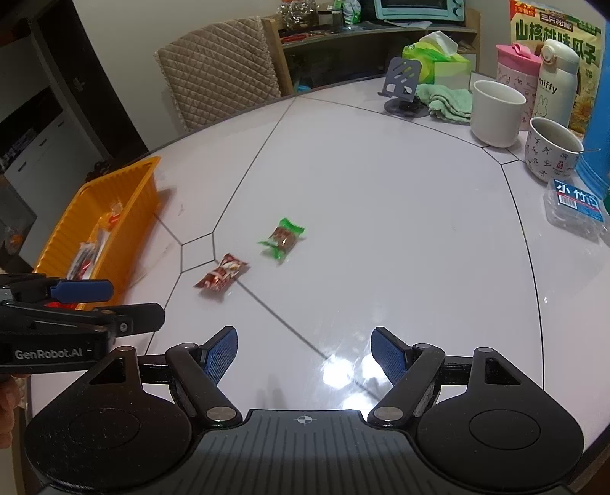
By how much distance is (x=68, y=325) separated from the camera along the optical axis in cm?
9.7

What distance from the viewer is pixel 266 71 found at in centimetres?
93.1

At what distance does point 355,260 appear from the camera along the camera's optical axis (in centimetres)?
27.4

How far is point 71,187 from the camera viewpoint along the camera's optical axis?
189.5 cm

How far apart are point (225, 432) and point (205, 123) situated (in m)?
1.228

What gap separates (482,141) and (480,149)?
0.024m

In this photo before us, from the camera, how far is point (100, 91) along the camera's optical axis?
1896mm

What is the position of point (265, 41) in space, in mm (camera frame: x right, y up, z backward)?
(-151, 847, -834)

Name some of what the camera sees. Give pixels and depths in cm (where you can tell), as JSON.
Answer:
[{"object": "patterned cup", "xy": [552, 152]}, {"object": "red-brown packet", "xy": [221, 277], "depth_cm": 27.6}, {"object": "white mug", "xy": [498, 112], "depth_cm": 28.1}, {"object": "phone stand", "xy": [403, 89], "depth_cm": 38.1}, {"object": "orange basket", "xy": [126, 178], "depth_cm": 38.5}, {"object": "quilted chair", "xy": [217, 68], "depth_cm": 88.0}]

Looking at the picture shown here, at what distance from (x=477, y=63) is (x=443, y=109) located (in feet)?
3.311

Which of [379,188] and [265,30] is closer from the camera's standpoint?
[379,188]

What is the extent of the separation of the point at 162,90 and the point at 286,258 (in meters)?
1.306

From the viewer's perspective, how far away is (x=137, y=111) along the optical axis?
3.576 feet

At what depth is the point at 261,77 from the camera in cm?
94.4

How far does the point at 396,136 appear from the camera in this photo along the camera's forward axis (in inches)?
15.06

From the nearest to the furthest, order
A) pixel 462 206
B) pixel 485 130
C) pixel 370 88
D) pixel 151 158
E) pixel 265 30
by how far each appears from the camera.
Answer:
1. pixel 462 206
2. pixel 485 130
3. pixel 151 158
4. pixel 370 88
5. pixel 265 30

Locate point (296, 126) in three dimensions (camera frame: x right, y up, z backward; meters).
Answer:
(-0.016, 0.236, -0.453)

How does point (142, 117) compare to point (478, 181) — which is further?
point (142, 117)
